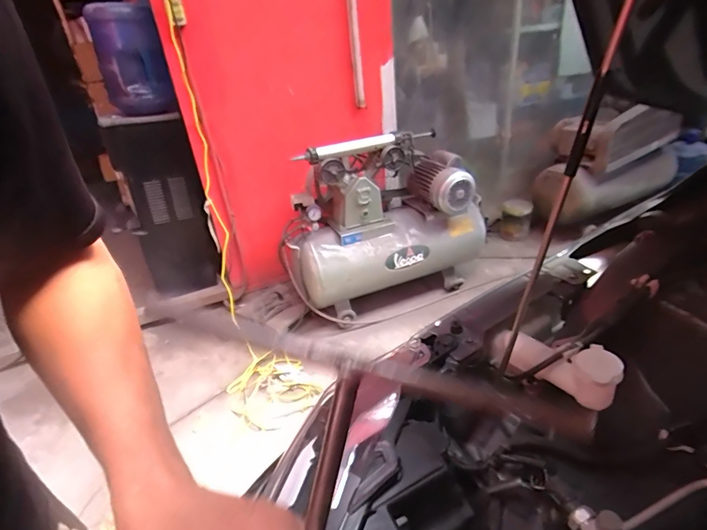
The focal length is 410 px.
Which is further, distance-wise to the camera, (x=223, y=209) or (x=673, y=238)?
(x=223, y=209)

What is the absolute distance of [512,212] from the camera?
6.687 ft

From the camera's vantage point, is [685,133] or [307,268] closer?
[307,268]

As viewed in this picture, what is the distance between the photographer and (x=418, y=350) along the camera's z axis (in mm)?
539

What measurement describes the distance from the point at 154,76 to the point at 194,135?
0.264 m

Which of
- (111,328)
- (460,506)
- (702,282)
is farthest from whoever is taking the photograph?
(702,282)

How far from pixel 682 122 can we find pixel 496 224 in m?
0.879

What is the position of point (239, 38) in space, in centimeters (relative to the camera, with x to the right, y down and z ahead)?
(-43.4, -86.2, 155.4)

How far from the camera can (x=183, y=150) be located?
1.629 m

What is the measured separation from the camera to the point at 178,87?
1.417 m

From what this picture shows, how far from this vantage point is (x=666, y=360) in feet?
1.638

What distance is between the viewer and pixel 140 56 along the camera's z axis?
147.8 centimetres

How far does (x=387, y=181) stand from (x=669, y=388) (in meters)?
1.520

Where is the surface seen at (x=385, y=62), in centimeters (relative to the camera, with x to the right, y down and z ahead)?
(13.1, -82.3, 165.8)

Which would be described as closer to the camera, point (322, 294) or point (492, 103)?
point (322, 294)

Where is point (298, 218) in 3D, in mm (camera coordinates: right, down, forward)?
(-218, -184, 1607)

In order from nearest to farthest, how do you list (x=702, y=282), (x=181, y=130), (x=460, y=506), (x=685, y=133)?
(x=460, y=506) < (x=702, y=282) < (x=181, y=130) < (x=685, y=133)

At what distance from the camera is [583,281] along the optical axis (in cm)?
58.1

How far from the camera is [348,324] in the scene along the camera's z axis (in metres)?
1.772

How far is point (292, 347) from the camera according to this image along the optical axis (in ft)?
5.788

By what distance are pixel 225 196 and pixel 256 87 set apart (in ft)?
1.482

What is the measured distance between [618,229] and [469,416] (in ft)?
1.202

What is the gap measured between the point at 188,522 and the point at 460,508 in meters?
0.342
